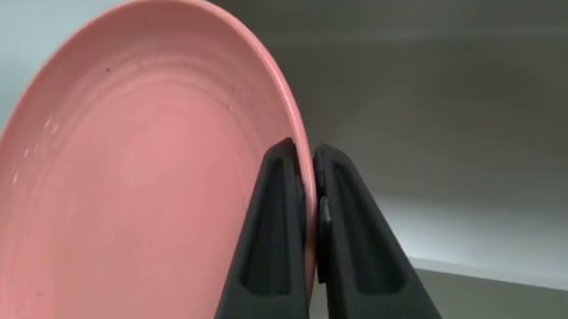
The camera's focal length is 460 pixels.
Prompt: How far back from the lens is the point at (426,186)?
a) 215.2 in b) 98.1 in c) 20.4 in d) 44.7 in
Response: c

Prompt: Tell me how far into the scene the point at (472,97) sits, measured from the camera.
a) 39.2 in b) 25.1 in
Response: b

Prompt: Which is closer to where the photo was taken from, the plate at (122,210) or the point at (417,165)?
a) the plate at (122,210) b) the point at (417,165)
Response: a

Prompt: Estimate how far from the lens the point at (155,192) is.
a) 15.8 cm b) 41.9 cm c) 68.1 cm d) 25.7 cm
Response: a

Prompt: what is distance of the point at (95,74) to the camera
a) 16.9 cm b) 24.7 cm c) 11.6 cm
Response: a

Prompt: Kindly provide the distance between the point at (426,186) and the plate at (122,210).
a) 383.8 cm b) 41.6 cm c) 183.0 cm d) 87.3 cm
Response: b

